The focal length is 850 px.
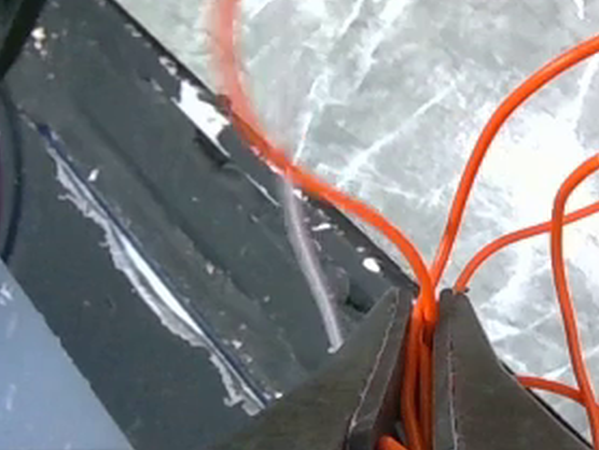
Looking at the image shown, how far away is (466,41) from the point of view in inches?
9.22

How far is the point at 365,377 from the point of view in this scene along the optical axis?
4.02 inches

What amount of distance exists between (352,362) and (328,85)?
17.2cm

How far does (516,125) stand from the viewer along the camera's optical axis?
22.2 centimetres

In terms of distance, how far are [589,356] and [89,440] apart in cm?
20.7

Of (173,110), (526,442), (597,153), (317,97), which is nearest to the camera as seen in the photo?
(526,442)

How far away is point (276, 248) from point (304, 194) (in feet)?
0.067

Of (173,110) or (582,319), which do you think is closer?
(582,319)

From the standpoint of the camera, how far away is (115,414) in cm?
32.7

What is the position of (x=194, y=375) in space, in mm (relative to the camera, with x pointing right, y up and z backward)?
(-34, -51, -298)

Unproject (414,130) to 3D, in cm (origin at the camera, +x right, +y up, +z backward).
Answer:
(3.4, 2.8, -24.5)

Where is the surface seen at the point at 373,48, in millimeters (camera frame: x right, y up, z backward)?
(23, 54, -257)

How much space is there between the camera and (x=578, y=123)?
20.9cm

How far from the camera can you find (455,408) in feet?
0.297

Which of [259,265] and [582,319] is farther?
[259,265]

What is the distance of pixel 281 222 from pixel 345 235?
0.027 meters

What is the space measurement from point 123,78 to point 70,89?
1.35 inches

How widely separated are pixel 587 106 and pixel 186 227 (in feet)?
0.509

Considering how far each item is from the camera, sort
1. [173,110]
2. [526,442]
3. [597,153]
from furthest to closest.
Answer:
[173,110] > [597,153] > [526,442]

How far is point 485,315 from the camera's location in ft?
0.740

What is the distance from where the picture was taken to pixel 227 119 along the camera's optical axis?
300 millimetres

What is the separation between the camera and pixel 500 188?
0.224 m

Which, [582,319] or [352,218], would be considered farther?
[352,218]
